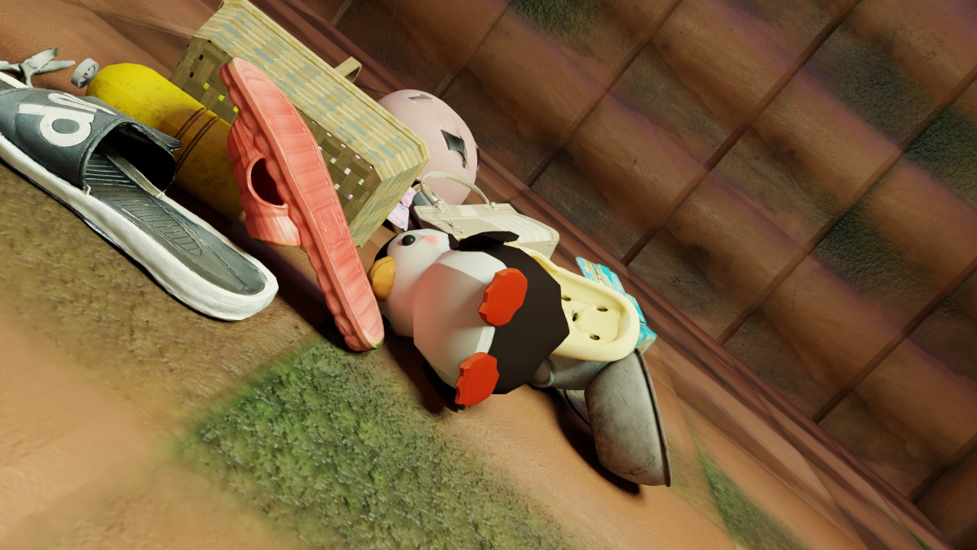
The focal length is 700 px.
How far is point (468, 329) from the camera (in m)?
0.57
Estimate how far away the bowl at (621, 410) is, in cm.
73.8
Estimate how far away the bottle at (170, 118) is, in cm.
59.2
